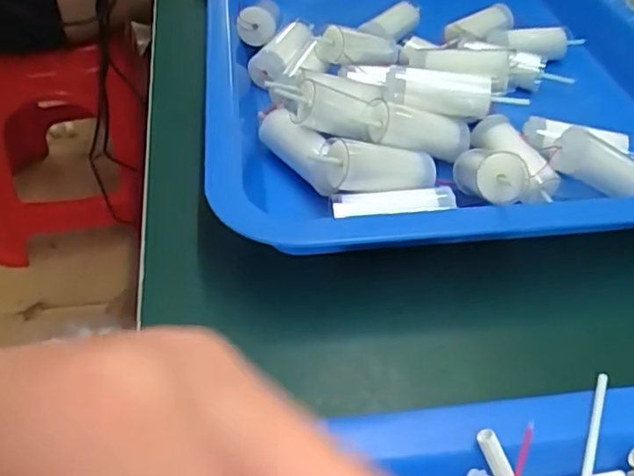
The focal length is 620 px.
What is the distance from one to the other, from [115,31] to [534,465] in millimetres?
943

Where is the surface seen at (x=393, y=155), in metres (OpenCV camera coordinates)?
(0.033, -0.035, 0.262)

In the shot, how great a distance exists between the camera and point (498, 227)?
229mm

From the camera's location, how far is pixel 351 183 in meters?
0.248

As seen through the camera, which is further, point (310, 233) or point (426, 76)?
point (426, 76)

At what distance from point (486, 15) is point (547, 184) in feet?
0.562

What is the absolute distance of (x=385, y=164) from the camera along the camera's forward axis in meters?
0.255

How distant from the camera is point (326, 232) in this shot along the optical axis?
0.223 m

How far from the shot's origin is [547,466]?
173mm

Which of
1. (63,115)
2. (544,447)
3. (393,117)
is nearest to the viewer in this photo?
(544,447)

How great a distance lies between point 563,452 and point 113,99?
98.6 cm

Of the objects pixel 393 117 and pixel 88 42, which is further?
pixel 88 42

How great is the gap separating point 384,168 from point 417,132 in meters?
0.034

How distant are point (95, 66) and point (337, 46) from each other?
2.590ft

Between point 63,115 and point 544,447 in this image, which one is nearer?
point 544,447

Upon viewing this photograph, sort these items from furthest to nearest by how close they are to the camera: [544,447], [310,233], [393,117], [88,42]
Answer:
[88,42] > [393,117] > [310,233] > [544,447]

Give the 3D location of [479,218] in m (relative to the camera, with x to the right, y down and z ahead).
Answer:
(0.061, -0.007, 0.230)

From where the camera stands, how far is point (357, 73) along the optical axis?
321 mm

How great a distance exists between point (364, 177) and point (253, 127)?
0.078 m

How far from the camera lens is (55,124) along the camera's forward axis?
4.938ft

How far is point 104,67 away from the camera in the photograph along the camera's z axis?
99.2cm

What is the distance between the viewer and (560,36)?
373 mm

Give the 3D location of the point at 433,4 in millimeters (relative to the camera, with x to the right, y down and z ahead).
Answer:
(96, -194, 499)
